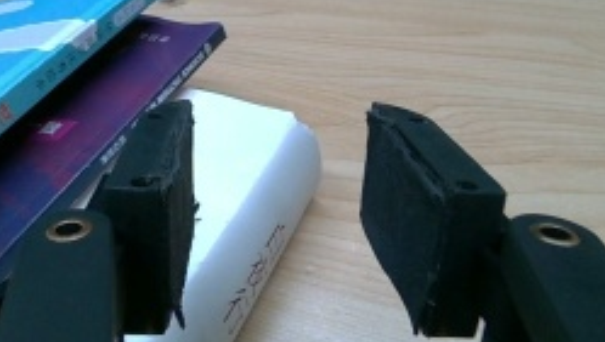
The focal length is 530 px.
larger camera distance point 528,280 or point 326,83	point 326,83
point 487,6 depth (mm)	314
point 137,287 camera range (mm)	77
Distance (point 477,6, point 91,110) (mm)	237
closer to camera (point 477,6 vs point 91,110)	point 91,110
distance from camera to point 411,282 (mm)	86
